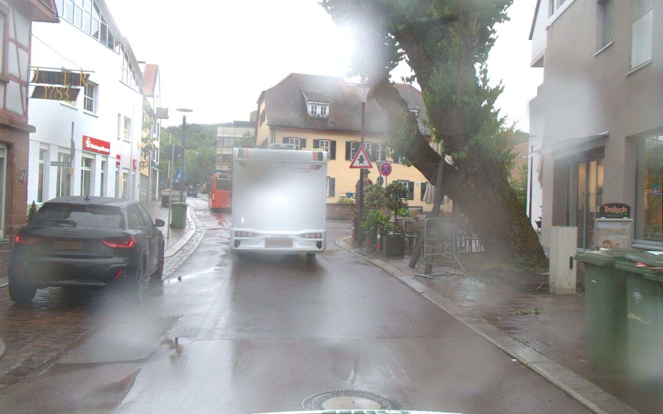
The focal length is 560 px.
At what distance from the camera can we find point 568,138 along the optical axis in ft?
55.6

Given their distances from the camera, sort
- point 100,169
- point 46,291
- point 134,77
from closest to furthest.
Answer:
point 46,291, point 100,169, point 134,77

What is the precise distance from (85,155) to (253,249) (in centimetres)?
1931

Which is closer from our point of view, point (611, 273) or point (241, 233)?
point (611, 273)

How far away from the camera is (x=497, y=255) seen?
461 inches

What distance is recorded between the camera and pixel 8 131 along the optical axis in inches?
501

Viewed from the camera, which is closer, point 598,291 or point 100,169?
point 598,291

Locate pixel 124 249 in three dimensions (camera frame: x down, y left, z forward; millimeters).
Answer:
(595, 2913, 7636)

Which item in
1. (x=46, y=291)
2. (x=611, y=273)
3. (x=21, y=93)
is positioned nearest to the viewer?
(x=611, y=273)

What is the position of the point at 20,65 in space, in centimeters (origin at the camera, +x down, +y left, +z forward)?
(-312, 747, 1319)

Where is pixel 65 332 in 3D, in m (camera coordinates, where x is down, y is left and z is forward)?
(1.58, 3.51, 7.21)

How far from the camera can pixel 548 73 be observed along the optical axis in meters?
19.0

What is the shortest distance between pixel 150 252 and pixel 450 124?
6.60 metres

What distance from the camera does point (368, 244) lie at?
55.8 feet

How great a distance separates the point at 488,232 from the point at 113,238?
748cm

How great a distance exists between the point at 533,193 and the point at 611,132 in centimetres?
1982

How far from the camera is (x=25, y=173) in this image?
13490 mm

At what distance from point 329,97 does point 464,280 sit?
1671 inches

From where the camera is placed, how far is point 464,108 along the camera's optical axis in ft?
34.0

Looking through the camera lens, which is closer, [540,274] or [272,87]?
[540,274]

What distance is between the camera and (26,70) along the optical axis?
530 inches

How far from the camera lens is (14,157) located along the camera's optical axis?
42.7 feet

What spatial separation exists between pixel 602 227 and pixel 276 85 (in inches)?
1757
